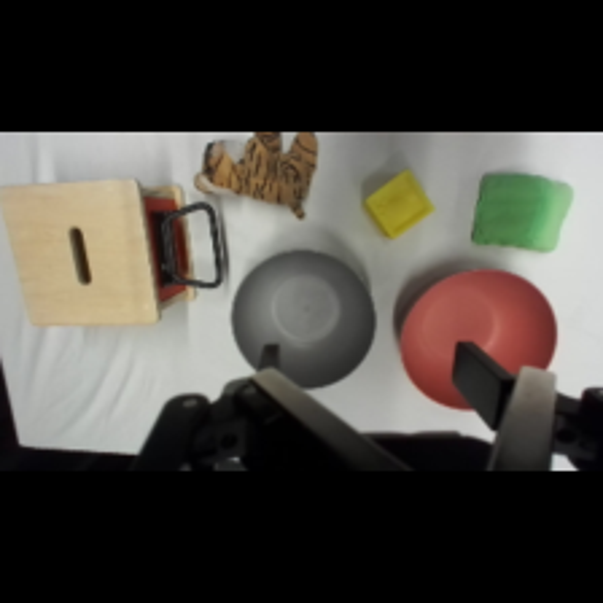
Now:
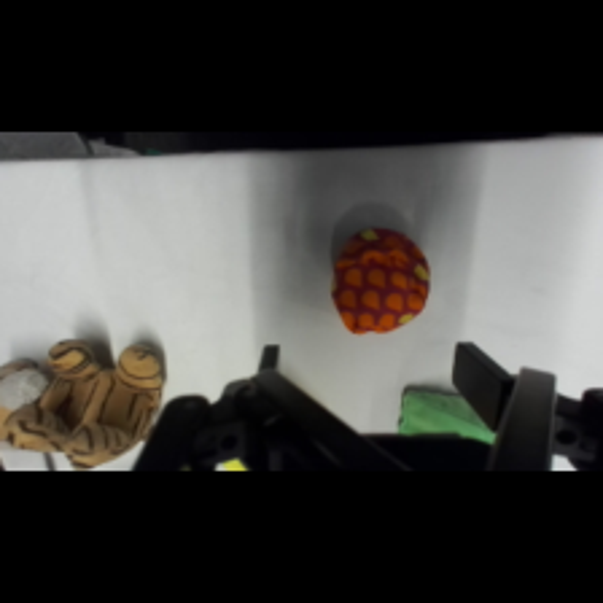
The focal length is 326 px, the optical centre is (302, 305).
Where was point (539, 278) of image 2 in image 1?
out of view
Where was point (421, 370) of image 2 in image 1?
[494, 160]
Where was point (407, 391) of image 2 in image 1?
[484, 176]
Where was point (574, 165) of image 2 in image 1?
out of view
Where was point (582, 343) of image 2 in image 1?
out of view
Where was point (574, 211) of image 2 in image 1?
out of view
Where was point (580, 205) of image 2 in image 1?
out of view
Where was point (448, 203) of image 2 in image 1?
out of view
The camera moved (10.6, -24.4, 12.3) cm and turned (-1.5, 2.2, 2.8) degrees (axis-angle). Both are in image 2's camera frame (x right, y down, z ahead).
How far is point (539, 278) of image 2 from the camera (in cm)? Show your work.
Same point in image 1: out of view, so can't triangulate
Estimated depth ≈ 24.1 cm
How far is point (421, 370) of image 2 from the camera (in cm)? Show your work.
Same point in image 1: (494, 160)
Lens distortion: small
Without the rotation = (494, 160) rotated by (1.5, -2.2, -2.8) degrees = (472, 144)
Disparity in y = 144 - 370 = -226 px
Pixels from centre = 144 - 305 = -161 px
Depth = (focal length × move down - pixels from centre × move ahead) / disparity = (326 × (-24.4) - (-161) × 12.3) / (-226) = (-7954.4 - (-1980.3)) / (-226) = -5974.1 / (-226) = 26.4 cm
